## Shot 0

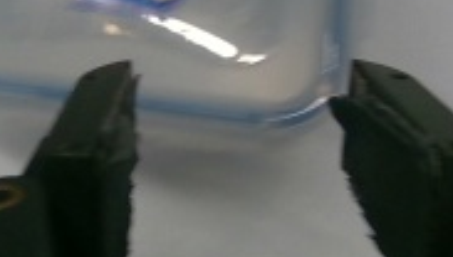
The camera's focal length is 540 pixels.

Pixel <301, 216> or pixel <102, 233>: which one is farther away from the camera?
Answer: Farther: pixel <301, 216>
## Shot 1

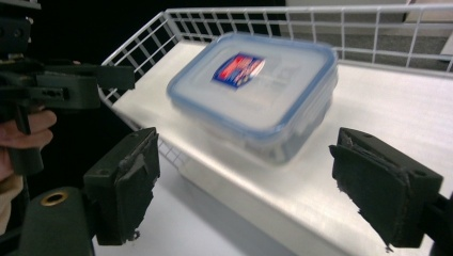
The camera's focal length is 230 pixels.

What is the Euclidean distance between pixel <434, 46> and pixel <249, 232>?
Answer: Around 1.491 metres.
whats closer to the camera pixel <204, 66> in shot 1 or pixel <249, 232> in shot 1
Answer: Pixel <204, 66> in shot 1.
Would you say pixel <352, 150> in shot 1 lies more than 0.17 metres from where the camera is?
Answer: No
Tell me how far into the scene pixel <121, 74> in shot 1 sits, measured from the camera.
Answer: 0.239 metres or so.
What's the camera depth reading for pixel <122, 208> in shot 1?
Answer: 0.068 metres, roughly.
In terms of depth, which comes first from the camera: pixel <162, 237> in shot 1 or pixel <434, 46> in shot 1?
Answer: Pixel <162, 237> in shot 1 sits closer.
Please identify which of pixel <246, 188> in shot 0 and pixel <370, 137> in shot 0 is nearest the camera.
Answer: That's pixel <370, 137> in shot 0.
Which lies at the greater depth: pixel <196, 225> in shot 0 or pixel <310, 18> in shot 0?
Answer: Pixel <196, 225> in shot 0 sits farther back.
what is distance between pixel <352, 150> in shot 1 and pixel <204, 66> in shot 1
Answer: My estimate is 0.162 metres.
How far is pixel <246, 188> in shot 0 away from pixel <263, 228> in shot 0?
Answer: I get 0.015 metres.
